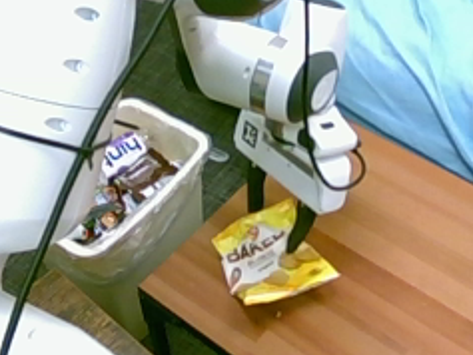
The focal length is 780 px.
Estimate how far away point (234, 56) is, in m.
0.881
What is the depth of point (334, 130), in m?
0.977
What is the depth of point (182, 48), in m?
0.875
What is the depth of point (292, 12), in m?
0.931
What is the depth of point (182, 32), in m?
0.838
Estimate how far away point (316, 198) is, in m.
0.993
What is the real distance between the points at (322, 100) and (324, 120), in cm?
8.9
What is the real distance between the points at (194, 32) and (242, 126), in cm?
29.0
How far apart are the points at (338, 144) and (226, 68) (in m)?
0.178
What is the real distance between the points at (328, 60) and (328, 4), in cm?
8.0
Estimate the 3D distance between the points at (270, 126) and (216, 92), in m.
0.121
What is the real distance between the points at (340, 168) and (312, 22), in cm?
18.8
